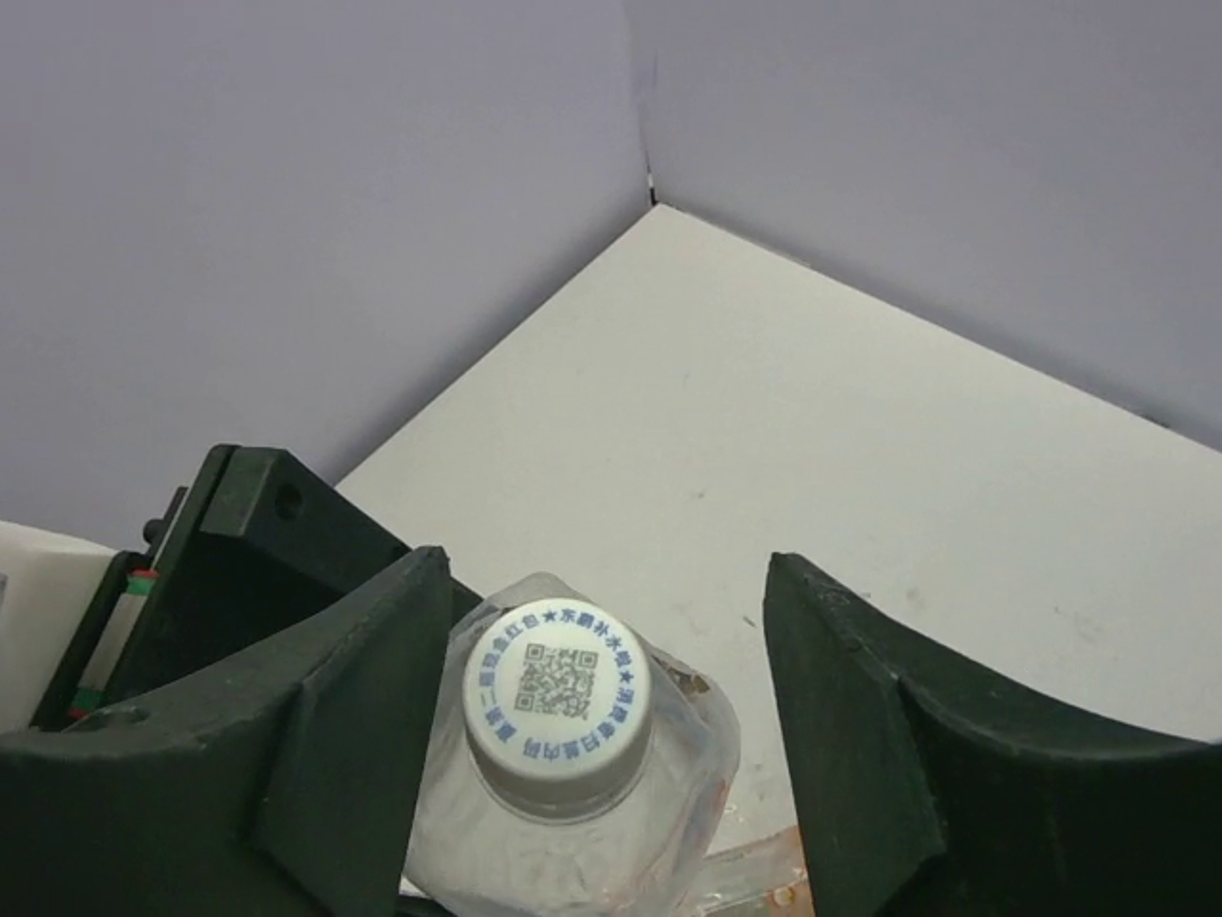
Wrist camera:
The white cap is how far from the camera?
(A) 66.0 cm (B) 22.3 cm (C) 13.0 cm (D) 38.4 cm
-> C
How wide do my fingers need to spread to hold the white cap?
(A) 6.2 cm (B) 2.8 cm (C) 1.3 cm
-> B
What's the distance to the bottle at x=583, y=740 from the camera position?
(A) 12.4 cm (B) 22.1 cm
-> A
